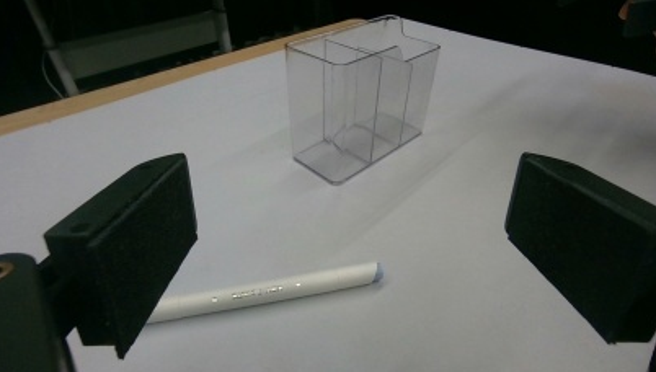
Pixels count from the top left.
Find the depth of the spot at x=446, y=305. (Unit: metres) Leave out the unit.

0.210

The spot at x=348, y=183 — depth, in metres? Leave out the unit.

0.301

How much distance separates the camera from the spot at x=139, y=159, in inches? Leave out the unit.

12.9

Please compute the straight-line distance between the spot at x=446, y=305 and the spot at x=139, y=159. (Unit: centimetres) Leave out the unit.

29.0

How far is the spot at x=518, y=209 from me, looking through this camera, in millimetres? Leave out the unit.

91

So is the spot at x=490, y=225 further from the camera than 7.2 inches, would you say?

yep

